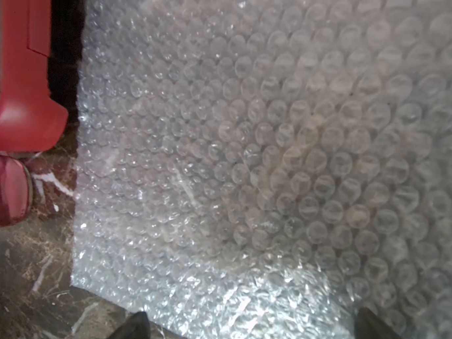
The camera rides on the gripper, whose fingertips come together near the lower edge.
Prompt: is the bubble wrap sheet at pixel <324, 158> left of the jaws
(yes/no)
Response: No

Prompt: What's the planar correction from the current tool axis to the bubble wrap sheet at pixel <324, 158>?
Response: The gripper should go 3.0cm to the right and 5.9cm up.

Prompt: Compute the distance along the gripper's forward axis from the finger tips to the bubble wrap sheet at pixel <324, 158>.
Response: 3.0cm from the fingertips.

